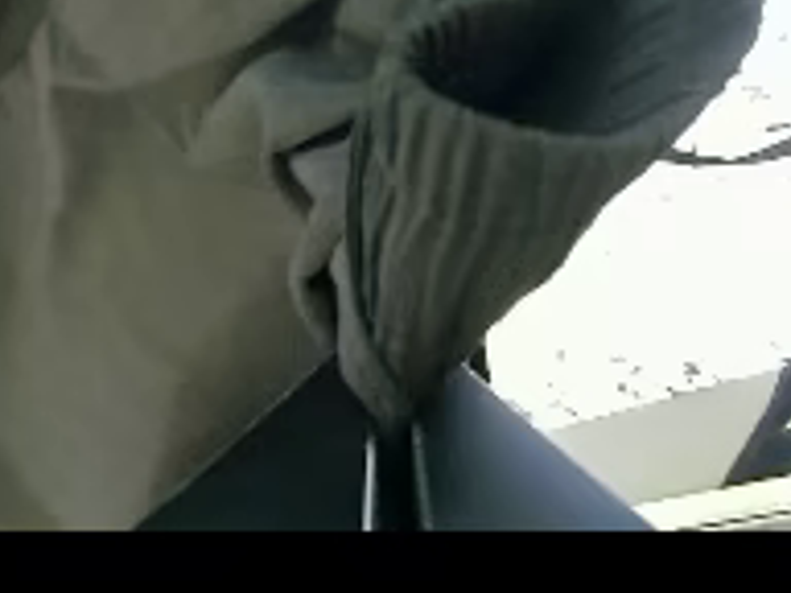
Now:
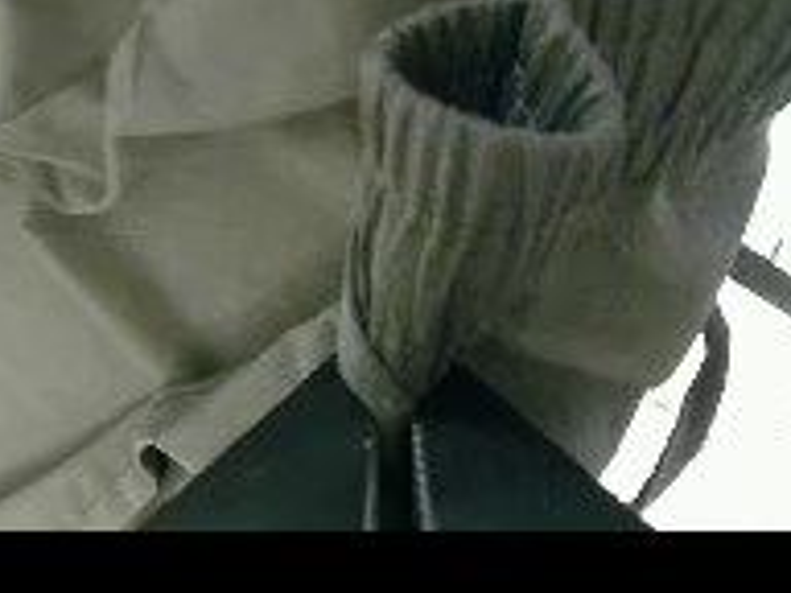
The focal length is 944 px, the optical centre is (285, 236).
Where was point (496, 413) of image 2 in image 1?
on the gripper
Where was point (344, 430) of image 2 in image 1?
on the gripper
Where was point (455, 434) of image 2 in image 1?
on the gripper
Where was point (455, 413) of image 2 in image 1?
on the gripper
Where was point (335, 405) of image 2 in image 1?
on the gripper
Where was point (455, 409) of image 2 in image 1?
on the gripper
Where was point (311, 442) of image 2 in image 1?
on the gripper
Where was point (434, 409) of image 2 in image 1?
on the gripper
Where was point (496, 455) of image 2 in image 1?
on the gripper
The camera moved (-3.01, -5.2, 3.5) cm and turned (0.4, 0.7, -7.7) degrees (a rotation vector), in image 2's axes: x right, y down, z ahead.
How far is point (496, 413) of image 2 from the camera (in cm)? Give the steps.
Match in image 1: it moves with the camera, so can't triangulate
Depth by eye ≈ 12.8 cm
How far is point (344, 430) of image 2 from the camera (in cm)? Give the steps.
Match in image 1: it moves with the camera, so can't triangulate
Depth by eye ≈ 12.3 cm
